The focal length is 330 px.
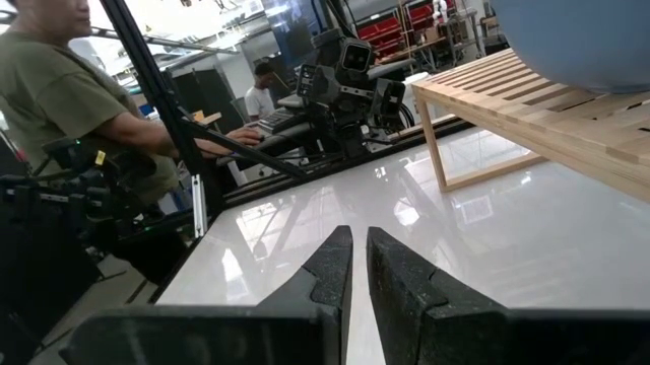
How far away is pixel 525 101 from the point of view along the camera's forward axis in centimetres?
20.2

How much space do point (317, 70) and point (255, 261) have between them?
32.8cm

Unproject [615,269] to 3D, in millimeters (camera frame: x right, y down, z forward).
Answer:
(247, 73, 282)

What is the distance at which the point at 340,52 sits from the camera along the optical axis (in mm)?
619

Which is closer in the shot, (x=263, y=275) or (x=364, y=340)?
(x=364, y=340)

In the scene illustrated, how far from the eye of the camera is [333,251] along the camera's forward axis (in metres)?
0.085

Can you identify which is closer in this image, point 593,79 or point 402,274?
point 402,274

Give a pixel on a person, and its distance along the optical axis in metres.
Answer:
(71,101), 0.820 metres

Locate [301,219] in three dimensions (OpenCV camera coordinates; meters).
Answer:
(-0.052, 0.063, 0.607)

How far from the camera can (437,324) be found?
0.056m

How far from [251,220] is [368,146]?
31.7 centimetres

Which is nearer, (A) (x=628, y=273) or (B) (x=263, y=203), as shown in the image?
(A) (x=628, y=273)

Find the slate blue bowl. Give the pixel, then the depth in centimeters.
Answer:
(579, 42), 16.1 centimeters

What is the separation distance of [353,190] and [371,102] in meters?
0.168

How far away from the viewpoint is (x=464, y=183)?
502mm

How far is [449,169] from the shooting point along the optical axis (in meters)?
0.578

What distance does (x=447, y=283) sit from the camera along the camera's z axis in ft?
0.221

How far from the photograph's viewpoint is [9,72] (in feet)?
2.595

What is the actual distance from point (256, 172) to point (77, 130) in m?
0.461
